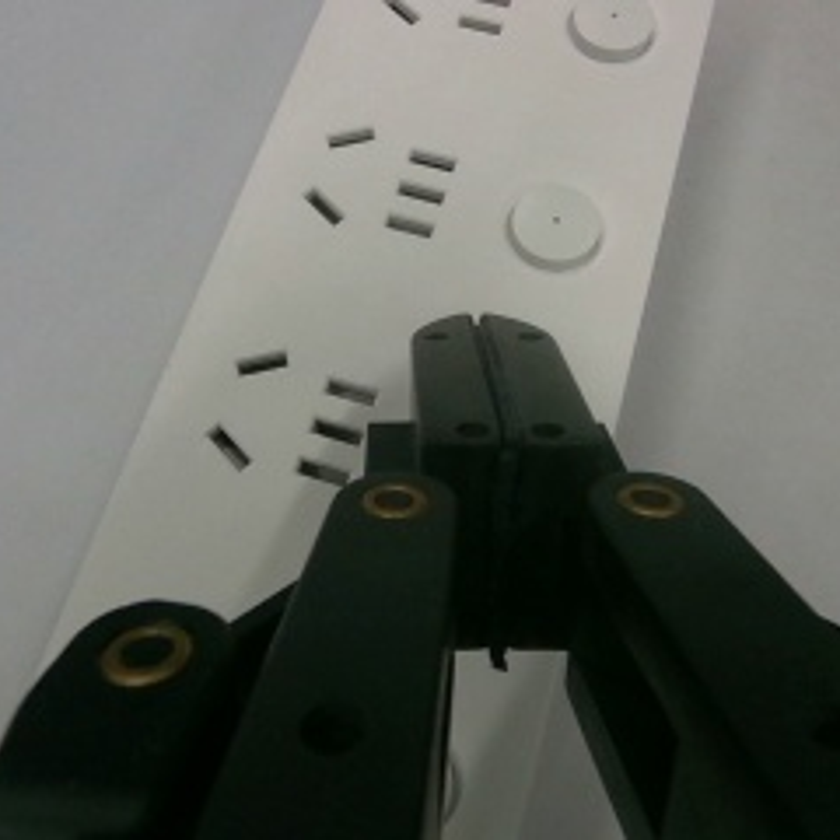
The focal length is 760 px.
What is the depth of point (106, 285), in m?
0.15
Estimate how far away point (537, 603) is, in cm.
8.3
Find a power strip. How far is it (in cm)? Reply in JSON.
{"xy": [456, 190], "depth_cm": 12.5}
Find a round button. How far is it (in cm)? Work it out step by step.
Pixel: (554, 225)
Edges: (509, 229), (600, 229)
Size in pixels = 600 − 509 = 91 px
Physical size ≈ 1.5 cm
Depth = focal length × physical size / size in pixels = 760 × 1.5 / 91 = 12.5 cm
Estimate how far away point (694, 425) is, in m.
0.14
